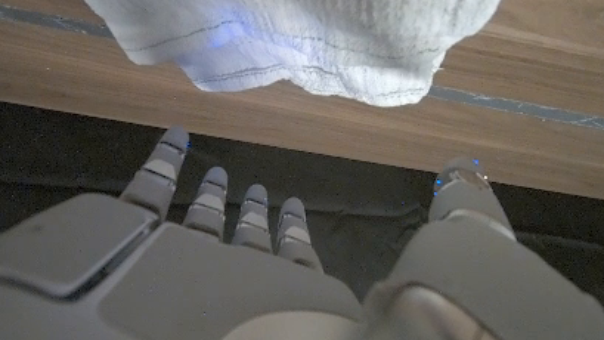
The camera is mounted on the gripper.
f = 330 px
I'd like the distance from the camera to the surface at [234, 142]. A rough figure will do.

About 478 millimeters.

How far off is the surface at [477, 147] from the surface at [234, 142]? A rough figure will do.

Straight line: 314 millimeters.

Is the surface at [477, 147] out past 200 millimeters from the camera?

yep

How far is the surface at [303, 119] from me, looking through this camera? A rough figure will do.

It's roughly 357 millimeters from the lens.

Which object lies further away from the lens, the surface at [551, 110] or the surface at [594, 271]?

The surface at [594, 271] is deeper.

If I'm looking through this camera, how far away is the surface at [273, 161]? A rough figure will do.

The surface at [273, 161] sits about 493 millimeters away.

